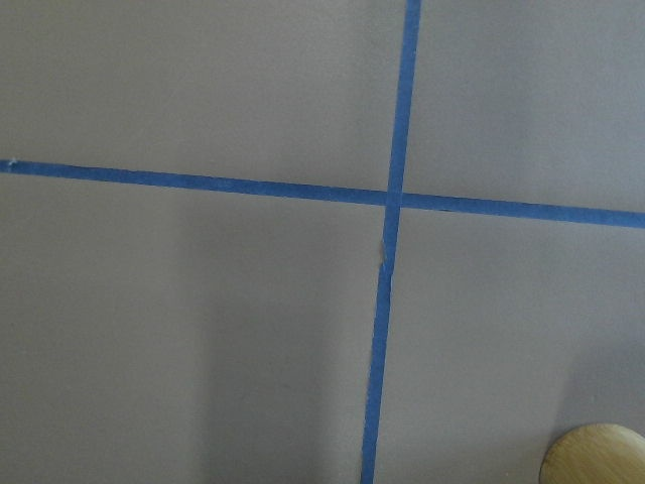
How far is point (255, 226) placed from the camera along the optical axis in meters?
0.331

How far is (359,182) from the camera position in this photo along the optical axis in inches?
12.73

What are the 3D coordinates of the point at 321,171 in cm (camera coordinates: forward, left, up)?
(32.6, 0.1, 4.8)

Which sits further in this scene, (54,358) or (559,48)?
(54,358)

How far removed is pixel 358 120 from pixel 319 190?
0.055 metres

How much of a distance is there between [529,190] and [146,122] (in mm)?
272

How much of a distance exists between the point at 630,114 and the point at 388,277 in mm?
191

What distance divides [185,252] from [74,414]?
150mm

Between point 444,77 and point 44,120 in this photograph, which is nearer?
point 444,77

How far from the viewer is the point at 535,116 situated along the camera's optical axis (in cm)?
31.1

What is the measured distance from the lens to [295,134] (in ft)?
1.073

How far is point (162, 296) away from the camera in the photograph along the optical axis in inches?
13.34

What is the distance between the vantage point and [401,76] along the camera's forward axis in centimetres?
31.9

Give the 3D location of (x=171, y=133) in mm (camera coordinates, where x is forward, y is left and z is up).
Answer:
(336, 109, 77)

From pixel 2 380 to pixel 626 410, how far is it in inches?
17.64

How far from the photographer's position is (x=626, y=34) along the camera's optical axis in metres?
0.304

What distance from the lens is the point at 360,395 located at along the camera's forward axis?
0.327 meters

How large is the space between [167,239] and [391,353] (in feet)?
0.588

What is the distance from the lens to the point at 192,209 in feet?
1.100

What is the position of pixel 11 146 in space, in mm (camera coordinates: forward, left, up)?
(349, 234, 70)

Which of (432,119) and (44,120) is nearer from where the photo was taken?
(432,119)
